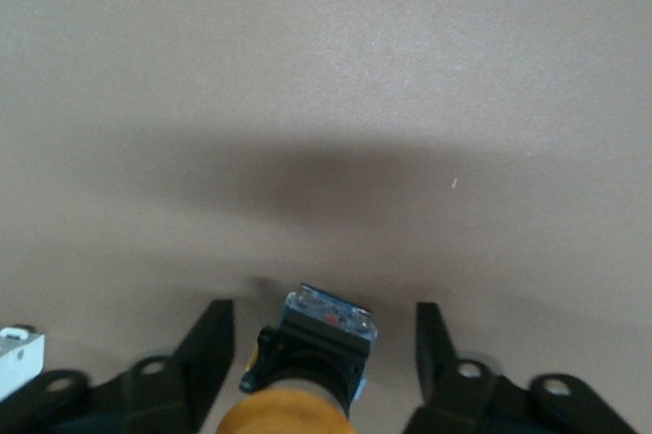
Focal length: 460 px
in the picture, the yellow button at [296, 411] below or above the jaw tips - Below.
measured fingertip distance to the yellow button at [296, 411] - 4.9 centimetres.
